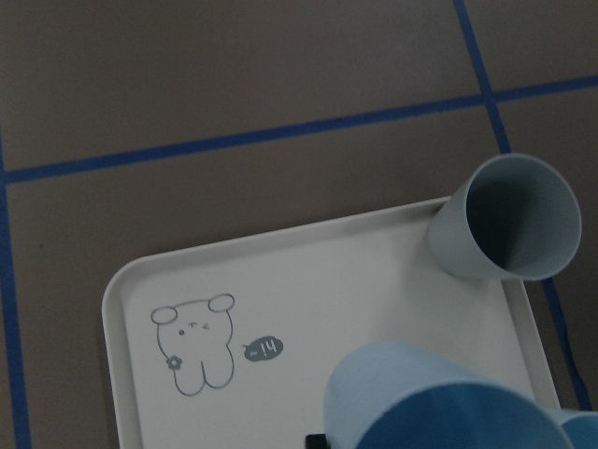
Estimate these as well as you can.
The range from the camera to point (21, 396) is 29.5 centimetres.
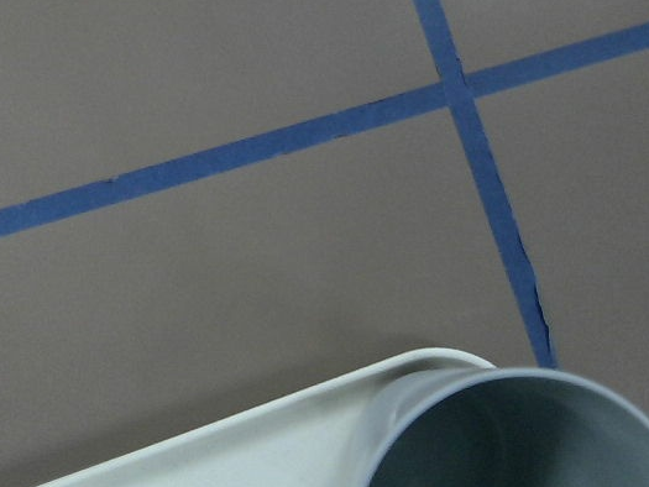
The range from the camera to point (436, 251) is 21.2 centimetres.
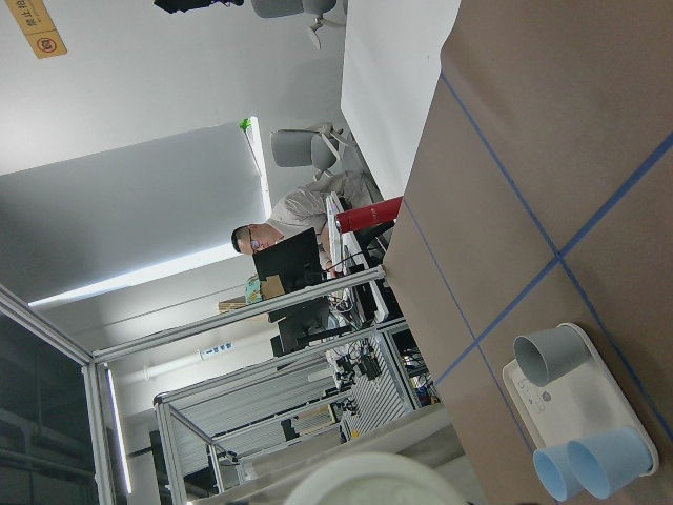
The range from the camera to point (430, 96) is 116.9 centimetres.
